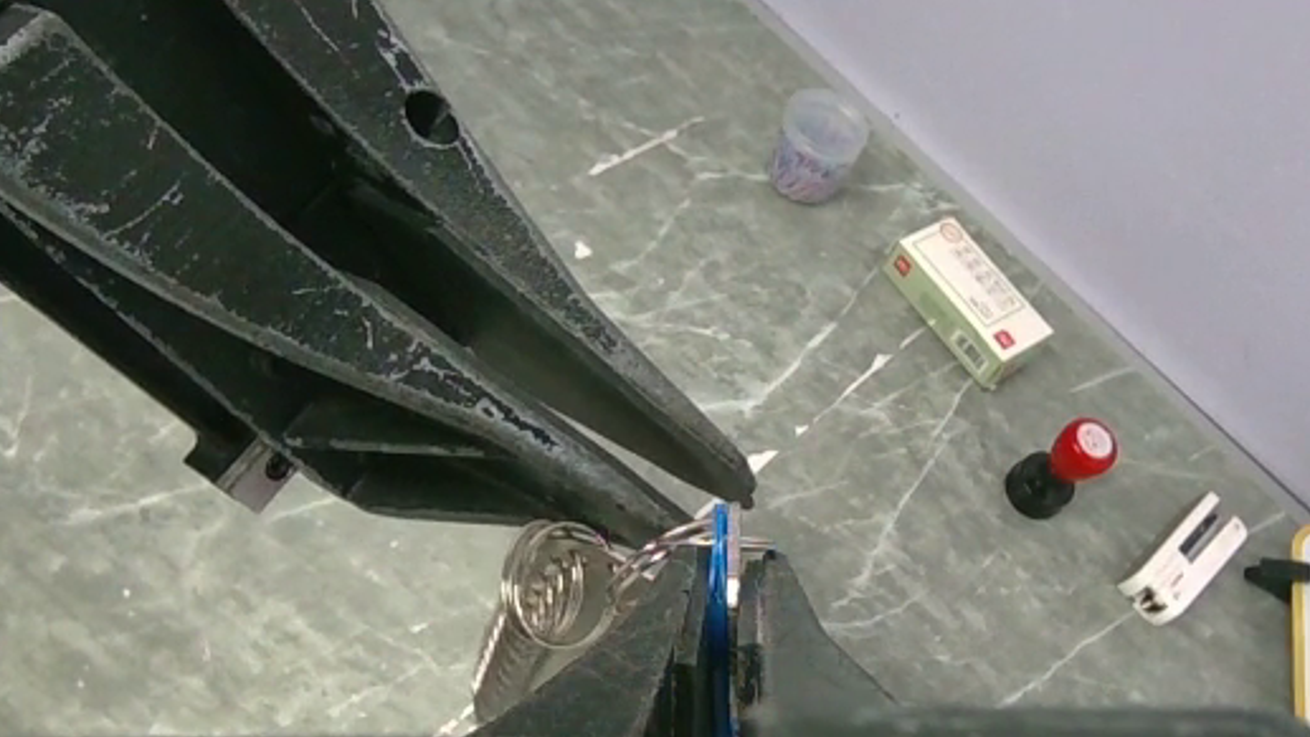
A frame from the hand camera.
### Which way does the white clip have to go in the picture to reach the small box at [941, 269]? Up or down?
up

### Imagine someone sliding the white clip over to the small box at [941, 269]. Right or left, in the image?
left

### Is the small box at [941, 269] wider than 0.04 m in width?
Yes.

